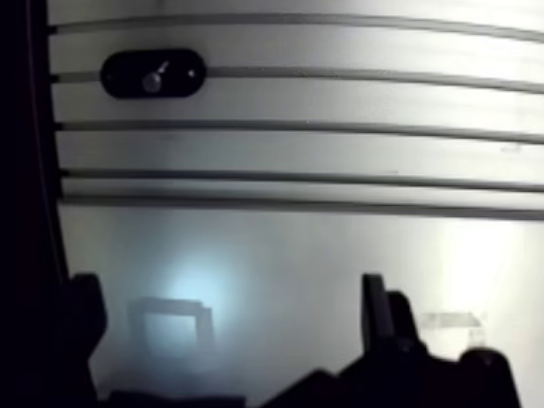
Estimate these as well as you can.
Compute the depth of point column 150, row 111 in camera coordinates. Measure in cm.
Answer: approximately 50.9 centimeters
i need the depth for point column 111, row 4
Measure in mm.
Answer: approximately 478 millimeters
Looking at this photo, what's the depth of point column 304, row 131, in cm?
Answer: approximately 50.1 centimeters
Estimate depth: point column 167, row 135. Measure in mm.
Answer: approximately 517 millimeters
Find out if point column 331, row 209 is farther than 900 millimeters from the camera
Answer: no
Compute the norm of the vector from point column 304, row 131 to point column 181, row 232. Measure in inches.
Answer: approximately 6.2 inches
